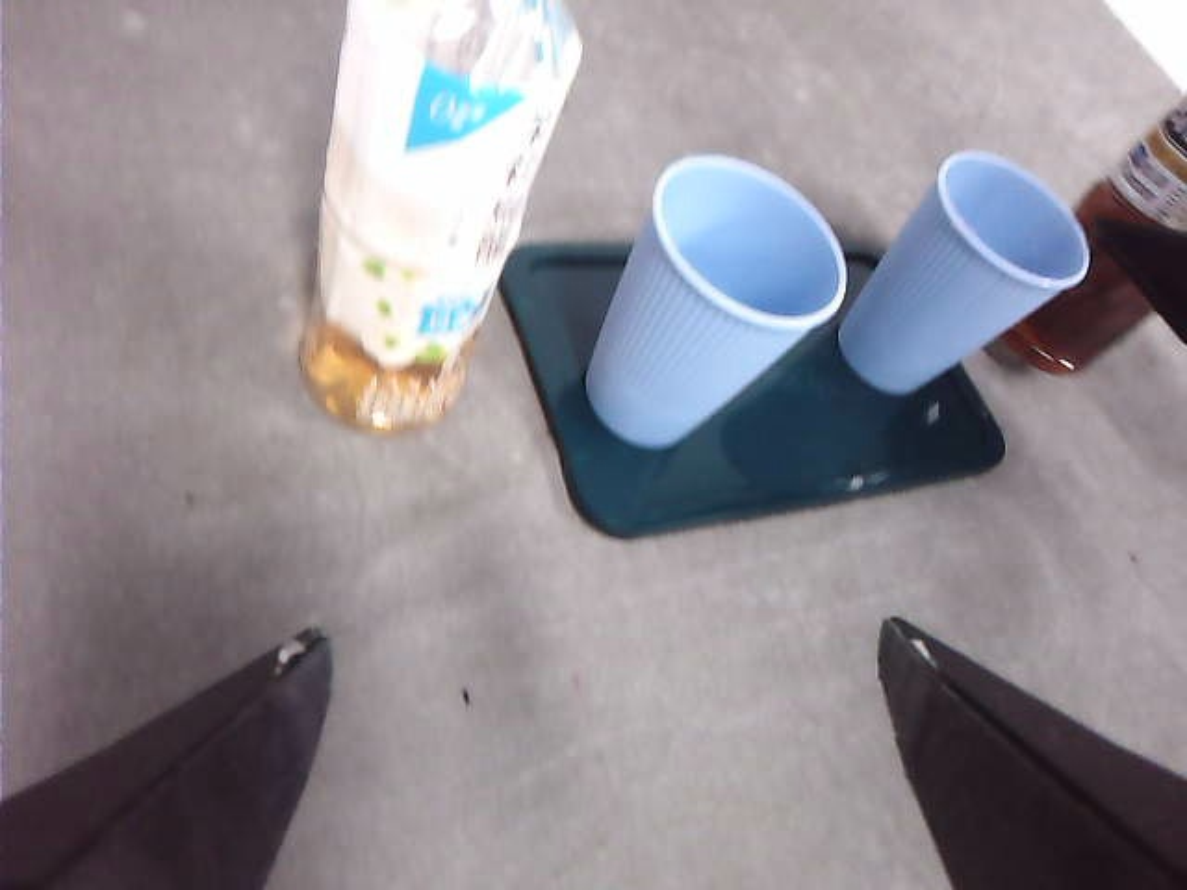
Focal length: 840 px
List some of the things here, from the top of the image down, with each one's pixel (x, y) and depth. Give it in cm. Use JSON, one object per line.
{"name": "clear plastic bottle", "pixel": [446, 114], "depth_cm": 22.3}
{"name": "brown bottle", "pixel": [1147, 190], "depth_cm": 41.1}
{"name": "light blue plastic cup", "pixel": [989, 243], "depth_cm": 44.1}
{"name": "light blue plastic cup", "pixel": [729, 266], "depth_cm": 37.0}
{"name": "dark green tray", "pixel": [809, 431], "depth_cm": 43.3}

